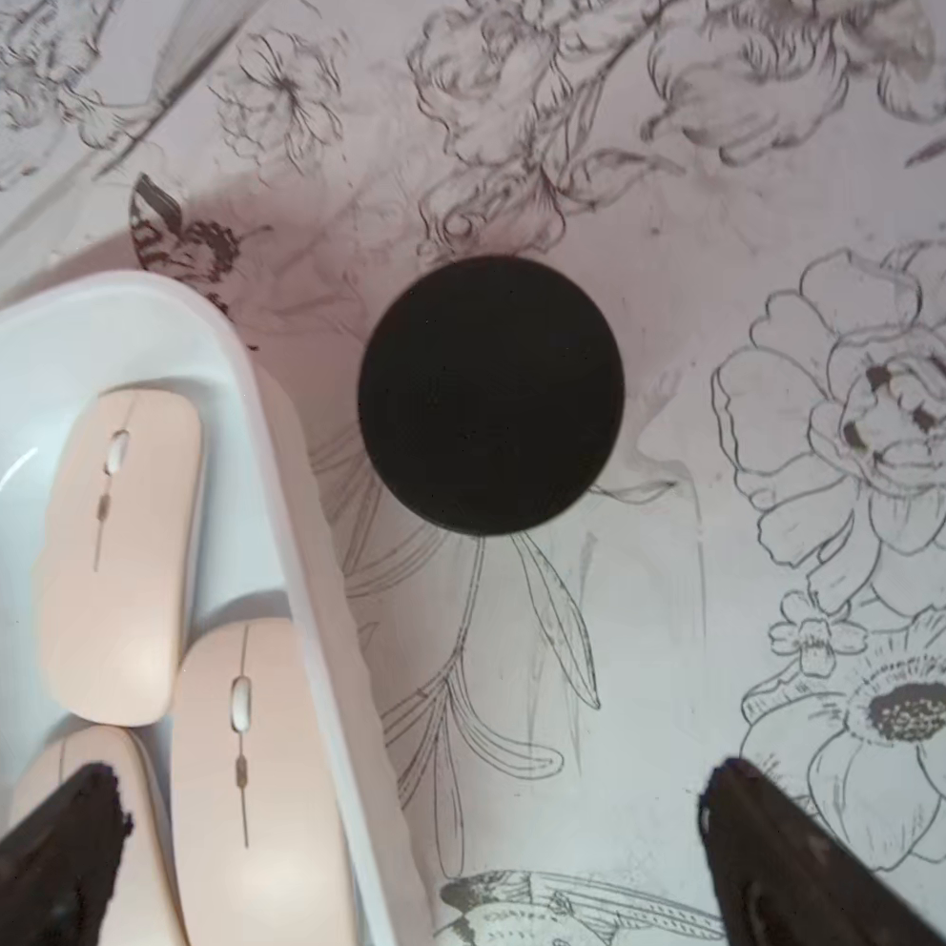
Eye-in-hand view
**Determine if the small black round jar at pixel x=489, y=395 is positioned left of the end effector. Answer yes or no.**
no

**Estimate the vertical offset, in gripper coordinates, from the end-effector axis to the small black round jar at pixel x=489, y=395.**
up: 2.3 centimetres

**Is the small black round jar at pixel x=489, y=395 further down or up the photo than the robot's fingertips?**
up

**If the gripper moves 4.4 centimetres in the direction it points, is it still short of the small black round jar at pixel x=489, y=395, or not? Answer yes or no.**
yes

